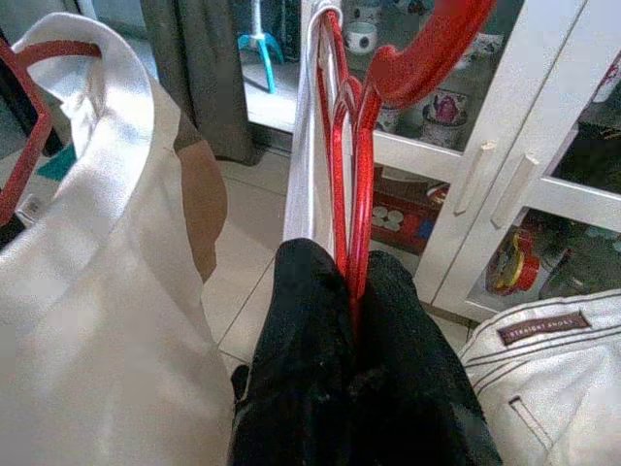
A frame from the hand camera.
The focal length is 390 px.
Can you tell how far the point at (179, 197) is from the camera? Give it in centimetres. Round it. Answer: Its depth is about 27cm.
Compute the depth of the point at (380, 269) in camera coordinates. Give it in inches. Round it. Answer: That's 3in.
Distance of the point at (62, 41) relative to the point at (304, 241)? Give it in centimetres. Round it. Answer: Roughly 24cm.
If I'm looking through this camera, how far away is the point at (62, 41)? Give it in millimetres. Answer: The camera is 239mm from the point at (62, 41).
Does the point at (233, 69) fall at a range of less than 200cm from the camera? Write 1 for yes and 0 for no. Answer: 1
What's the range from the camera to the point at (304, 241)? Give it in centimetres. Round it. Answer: 9cm from the camera.
